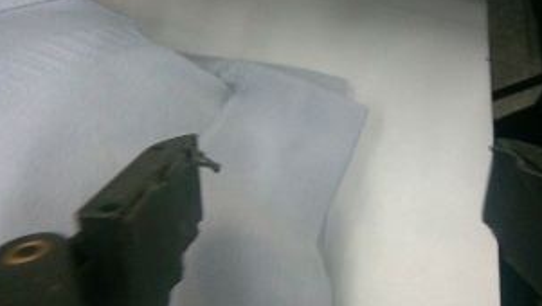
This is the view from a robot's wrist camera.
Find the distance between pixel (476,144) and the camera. ~18.4 centimetres
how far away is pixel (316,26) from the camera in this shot ~21.0 centimetres
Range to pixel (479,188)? ~17.6 centimetres
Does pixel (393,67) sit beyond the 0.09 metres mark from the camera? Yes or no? Yes
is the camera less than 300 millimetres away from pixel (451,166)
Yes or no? Yes
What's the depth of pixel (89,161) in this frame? ~17.5 centimetres
